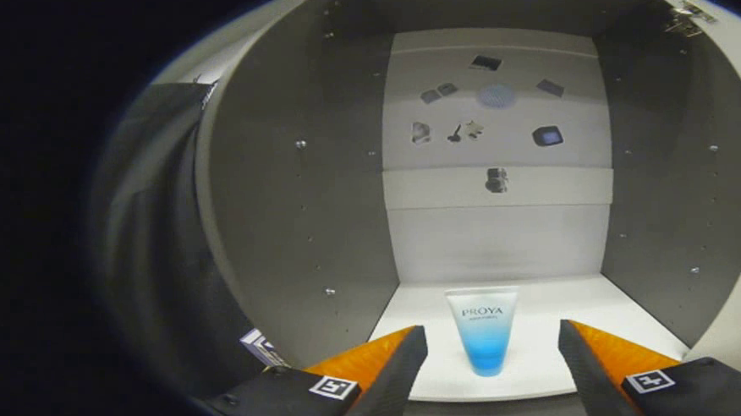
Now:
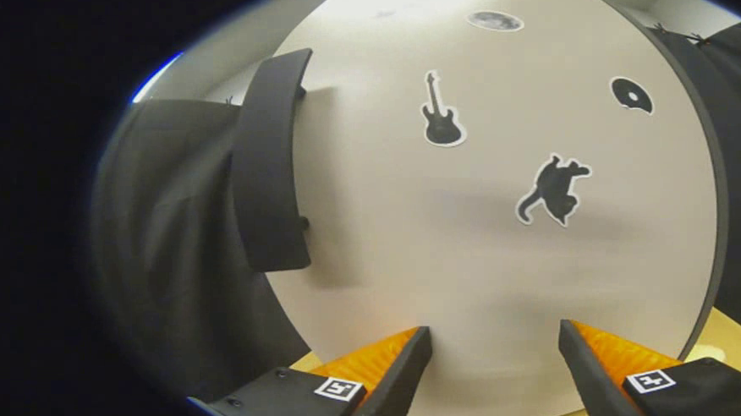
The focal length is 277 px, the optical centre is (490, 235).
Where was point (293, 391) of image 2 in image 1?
on the gripper
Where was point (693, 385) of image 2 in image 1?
on the gripper
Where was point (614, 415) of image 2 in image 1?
on the gripper
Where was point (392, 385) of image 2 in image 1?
on the gripper
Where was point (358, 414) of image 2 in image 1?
on the gripper
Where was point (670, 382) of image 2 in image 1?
on the gripper
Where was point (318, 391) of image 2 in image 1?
on the gripper
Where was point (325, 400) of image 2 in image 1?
on the gripper
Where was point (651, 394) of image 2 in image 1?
on the gripper
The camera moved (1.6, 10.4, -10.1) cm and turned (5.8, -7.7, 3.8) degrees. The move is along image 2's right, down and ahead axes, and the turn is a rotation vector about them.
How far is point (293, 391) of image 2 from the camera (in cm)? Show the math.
Same point in image 1: it moves with the camera, so can't triangulate
Estimated depth ≈ 6.3 cm
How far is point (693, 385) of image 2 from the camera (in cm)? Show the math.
Same point in image 1: it moves with the camera, so can't triangulate
Estimated depth ≈ 6.3 cm
